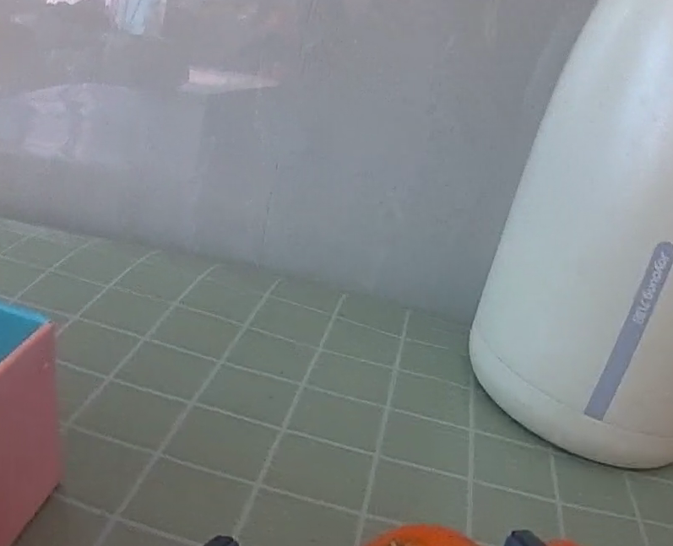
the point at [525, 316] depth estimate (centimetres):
25
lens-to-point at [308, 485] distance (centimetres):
20
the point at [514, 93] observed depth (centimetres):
32
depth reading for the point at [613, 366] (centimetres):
22
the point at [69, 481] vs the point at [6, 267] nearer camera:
point at [69, 481]
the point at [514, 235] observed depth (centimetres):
26
